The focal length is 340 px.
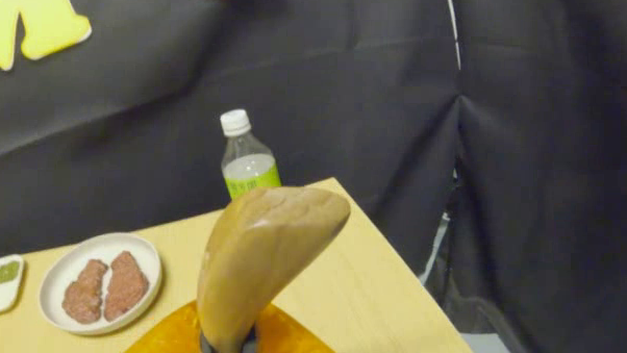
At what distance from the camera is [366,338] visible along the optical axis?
11.80 inches

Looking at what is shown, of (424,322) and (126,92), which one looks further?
(126,92)

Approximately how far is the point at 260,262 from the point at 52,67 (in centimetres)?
61.5

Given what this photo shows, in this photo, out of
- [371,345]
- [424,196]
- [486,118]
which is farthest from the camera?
[424,196]

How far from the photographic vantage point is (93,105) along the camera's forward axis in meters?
0.493

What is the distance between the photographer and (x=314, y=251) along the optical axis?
91mm

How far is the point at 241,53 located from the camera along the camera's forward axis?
0.560 m

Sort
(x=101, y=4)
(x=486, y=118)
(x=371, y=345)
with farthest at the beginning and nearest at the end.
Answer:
(x=486, y=118) > (x=101, y=4) > (x=371, y=345)

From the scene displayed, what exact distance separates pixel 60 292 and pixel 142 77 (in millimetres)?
436

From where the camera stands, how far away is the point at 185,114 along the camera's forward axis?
0.570 m

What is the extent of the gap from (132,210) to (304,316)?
46.5 centimetres

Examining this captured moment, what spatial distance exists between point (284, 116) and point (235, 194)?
1.065ft

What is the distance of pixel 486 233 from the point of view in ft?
2.640

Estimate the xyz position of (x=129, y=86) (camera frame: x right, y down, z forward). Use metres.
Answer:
(-0.319, -0.185, 0.506)

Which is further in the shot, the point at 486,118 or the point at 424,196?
the point at 424,196

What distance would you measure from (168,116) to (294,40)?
11.41 inches

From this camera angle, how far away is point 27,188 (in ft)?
1.609

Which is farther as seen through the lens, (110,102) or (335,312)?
(110,102)

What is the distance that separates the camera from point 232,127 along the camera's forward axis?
33.1cm

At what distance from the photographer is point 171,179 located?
0.614m

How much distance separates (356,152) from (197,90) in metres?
0.369

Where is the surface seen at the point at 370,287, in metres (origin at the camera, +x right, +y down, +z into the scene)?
(0.071, 0.142, 0.361)

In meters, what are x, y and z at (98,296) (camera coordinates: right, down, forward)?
(-0.274, 0.189, 0.348)
